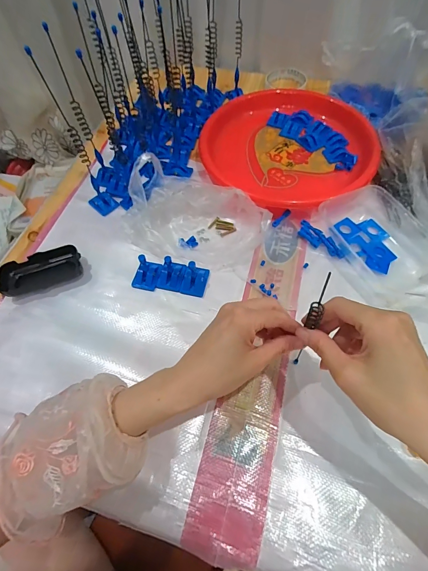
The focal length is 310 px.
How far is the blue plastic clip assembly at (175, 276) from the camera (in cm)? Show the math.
Edge pixels: (136, 271), (208, 280)
Physical span ≈ 9.9 cm
Span in the image = sqrt((208 - 136)^2 + (280 - 271)^2) = 73 px
Depth = focal length * physical span / span in the image = 310 * 9.9 / 73 = 42.0 cm
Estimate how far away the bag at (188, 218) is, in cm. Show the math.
Edge pixels: (128, 183), (261, 239)
Physical span ≈ 20.8 cm
Span in the image = sqrt((261 - 128)^2 + (239 - 183)^2) = 144 px
Depth = focal length * physical span / span in the image = 310 * 20.8 / 144 = 44.8 cm
